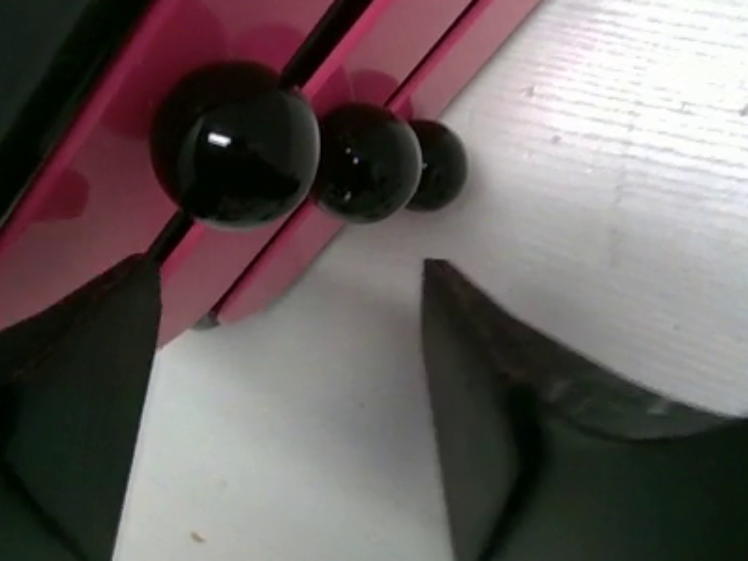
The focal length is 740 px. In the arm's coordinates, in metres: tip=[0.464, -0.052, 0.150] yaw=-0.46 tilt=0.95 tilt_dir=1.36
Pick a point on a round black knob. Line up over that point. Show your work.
Round black knob: at (235, 141)
Spot straight below the gripper: (420, 243)
Error right in the picture ~ 0.003 m
Error up in the picture ~ 0.024 m
Picture right, in the arm's axes = (cos(yaw), sin(yaw)) = (cos(-0.46), sin(-0.46)) = (0.896, -0.444)
Picture up, in the arm's axes = (-sin(yaw), cos(yaw)) = (0.444, 0.896)
Move = error right * picture right + error up * picture up = 0.003 * (0.896, -0.444) + 0.024 * (0.444, 0.896) = (0.013, 0.020) m
Target = tip + move = (0.464, -0.052) + (0.013, 0.020) = (0.477, -0.032) m
Length of the move = sqrt(0.013**2 + 0.020**2) = 0.024 m
Already lined up (within 0.02 m)? 0.024 >= 0.02, so no
